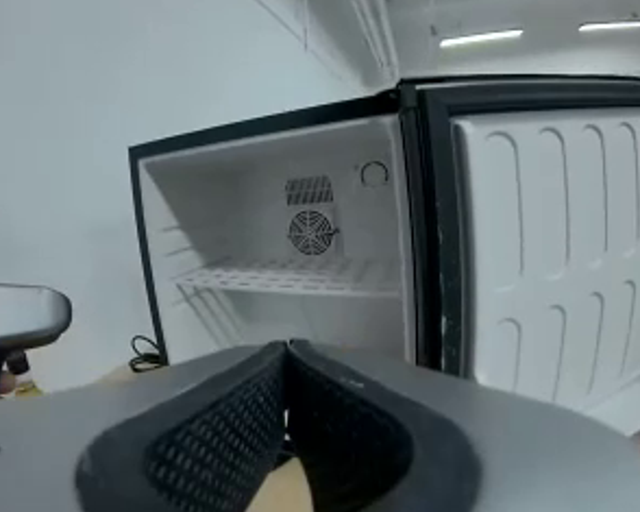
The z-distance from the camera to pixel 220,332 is 59.6 centimeters.
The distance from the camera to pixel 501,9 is 336.9 centimeters.
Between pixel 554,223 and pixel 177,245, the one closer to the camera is pixel 554,223.
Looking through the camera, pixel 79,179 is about 58.2 centimeters away.
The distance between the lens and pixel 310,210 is 54.9 centimeters.
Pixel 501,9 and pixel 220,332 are 514.4 centimeters apart.
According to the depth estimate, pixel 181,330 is 50.2 centimeters from the camera.
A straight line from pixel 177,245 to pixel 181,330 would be 13.5 centimeters long.
